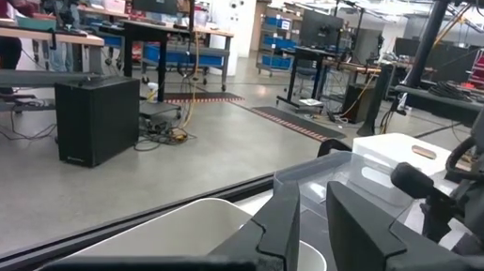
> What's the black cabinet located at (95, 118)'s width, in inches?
approximately 23.5 in
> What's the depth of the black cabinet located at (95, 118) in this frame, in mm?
approximately 2014 mm
